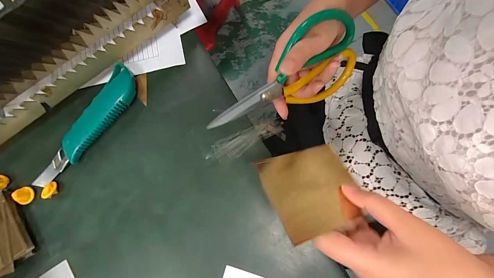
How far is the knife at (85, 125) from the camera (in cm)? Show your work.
Edges: (128, 68), (43, 187)
Physical size across the view: about 18.0 cm
Size in pixels = sqrt((128 - 43)^2 + (187 - 68)^2) = 146 px
Focal length: about 230 px
Depth = focal length * physical size / size in pixels = 230 * 18.0 / 146 = 28.4 cm
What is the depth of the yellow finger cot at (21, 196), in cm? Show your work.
Edges: (11, 195), (35, 195)
Physical size across the view: about 2.9 cm
Size in pixels = 35 - 11 = 24 px
Depth = focal length * physical size / size in pixels = 230 * 2.9 / 24 = 27.8 cm
